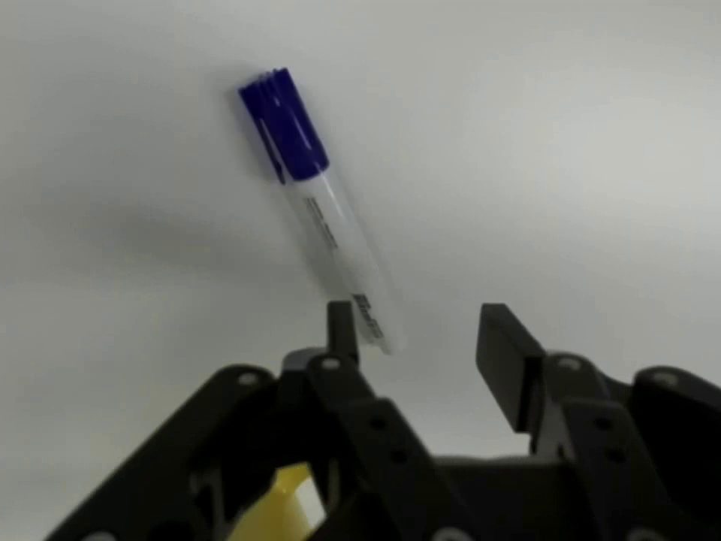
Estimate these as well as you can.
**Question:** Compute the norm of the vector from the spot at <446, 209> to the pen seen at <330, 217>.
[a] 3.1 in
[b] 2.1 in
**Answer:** [b]

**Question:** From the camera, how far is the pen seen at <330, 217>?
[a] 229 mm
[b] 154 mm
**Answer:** [a]

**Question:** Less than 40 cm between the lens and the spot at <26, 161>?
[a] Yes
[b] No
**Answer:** [a]

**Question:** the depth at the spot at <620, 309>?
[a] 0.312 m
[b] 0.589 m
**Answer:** [a]

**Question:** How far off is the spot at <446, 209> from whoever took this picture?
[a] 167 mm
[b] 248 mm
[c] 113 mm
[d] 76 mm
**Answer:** [b]

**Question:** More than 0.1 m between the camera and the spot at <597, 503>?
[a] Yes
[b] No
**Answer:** [b]

